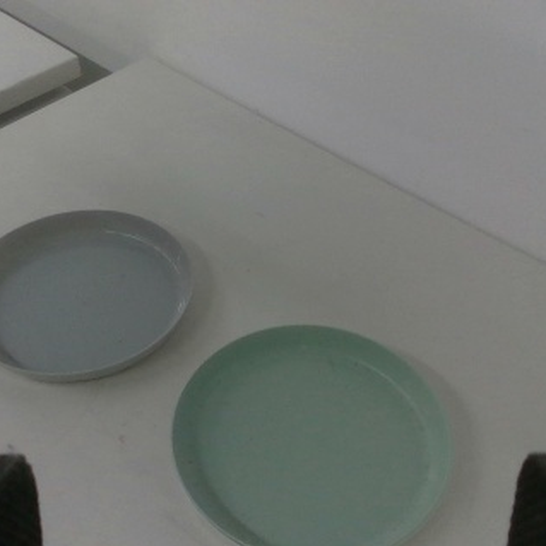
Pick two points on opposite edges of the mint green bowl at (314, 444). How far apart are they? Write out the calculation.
Real size ≈ 18.8 cm
Opposite edges: (173, 445), (451, 445)
Apparent size = 451 − 173 = 278 px
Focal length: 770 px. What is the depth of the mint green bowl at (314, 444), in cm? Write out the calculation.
Depth = focal length × real size / apparent size = 770 × 18.8 / 278 = 52.1 cm
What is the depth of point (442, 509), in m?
0.508
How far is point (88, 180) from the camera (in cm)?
73.7
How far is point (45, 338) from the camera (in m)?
0.606
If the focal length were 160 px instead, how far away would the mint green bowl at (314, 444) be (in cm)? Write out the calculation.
Depth = focal length × real size / apparent size = 160 × 18.8 / 278 = 10.8 cm
